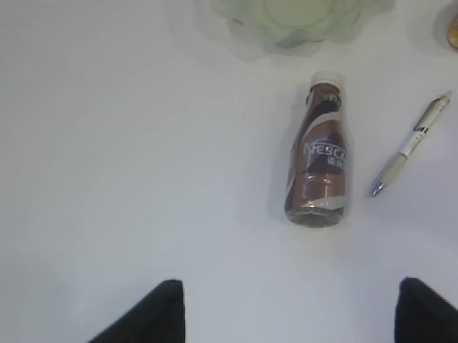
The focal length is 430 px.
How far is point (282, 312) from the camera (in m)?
0.42
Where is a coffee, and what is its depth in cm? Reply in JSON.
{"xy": [320, 153], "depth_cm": 41.1}
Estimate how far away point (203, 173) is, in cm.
47.9
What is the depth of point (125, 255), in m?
0.46
